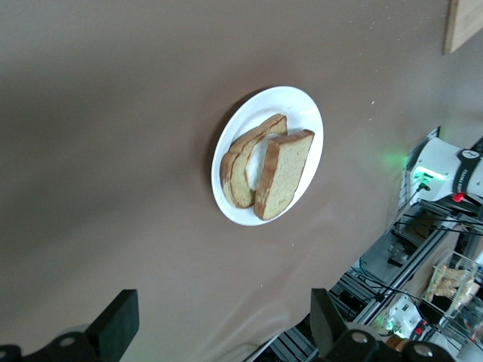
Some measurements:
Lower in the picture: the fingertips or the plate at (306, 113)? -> In the picture, the fingertips appear lower than the plate at (306, 113).
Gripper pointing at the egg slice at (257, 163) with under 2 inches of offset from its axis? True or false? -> False
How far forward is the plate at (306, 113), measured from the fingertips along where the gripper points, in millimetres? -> The forward distance from the fingertips along the approach axis to the plate at (306, 113) is 320 millimetres.
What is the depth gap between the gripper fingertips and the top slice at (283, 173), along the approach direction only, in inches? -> The gripper's remaining advance to be level with the top slice at (283, 173) is 10.8 inches.
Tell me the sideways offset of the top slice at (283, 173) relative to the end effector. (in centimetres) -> The left/right displacement of the top slice at (283, 173) relative to the tool tip is 6.8 centimetres to the right.
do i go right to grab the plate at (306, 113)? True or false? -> True
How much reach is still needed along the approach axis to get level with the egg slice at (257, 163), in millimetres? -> The gripper's remaining advance to be level with the egg slice at (257, 163) is 284 millimetres.
